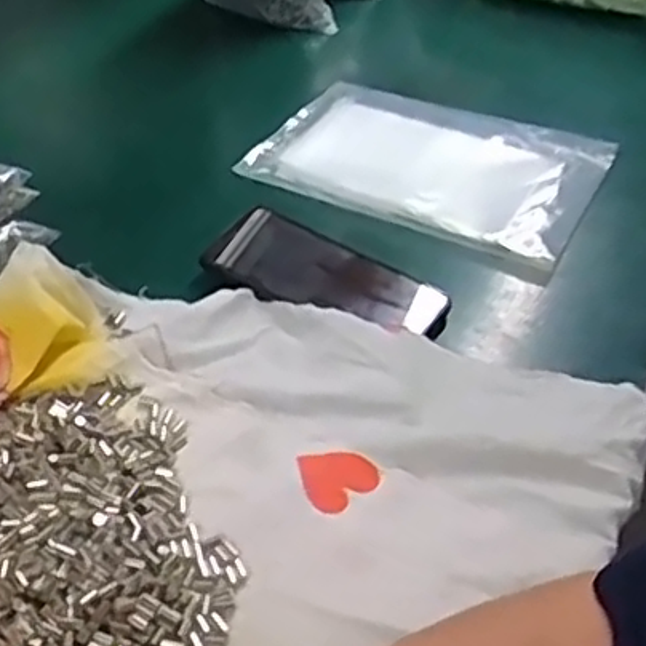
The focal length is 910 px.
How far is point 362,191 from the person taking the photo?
0.72 meters

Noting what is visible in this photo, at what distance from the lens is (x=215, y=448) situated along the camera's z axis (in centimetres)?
52.1

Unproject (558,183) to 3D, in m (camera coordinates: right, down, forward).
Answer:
(0.179, -0.108, 0.727)

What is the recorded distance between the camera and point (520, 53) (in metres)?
1.04

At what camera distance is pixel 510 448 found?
527 millimetres

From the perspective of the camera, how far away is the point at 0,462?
46.9 centimetres

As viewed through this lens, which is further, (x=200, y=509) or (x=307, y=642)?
(x=200, y=509)

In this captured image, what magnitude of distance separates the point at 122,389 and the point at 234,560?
140 mm

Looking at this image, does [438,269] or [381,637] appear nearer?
[381,637]

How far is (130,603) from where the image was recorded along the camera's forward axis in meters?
0.43

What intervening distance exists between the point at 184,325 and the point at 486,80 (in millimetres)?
626

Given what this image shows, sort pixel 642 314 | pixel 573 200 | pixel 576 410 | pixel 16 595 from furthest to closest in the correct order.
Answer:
pixel 573 200 > pixel 642 314 > pixel 576 410 > pixel 16 595

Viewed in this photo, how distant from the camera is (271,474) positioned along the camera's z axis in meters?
0.51

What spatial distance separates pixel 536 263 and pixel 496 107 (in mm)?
485

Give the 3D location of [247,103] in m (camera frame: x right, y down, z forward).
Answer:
(-0.079, -0.228, 0.942)

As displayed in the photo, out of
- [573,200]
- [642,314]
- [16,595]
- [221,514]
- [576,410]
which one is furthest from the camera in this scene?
[573,200]

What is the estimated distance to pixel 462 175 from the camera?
0.75m

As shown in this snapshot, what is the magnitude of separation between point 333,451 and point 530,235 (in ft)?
0.83

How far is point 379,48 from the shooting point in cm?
109.1

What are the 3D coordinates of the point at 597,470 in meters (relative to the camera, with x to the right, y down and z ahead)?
(0.150, 0.082, 0.528)

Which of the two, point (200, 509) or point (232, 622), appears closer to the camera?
point (232, 622)

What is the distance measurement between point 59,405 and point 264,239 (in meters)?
0.19

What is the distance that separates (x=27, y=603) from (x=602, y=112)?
0.87 metres
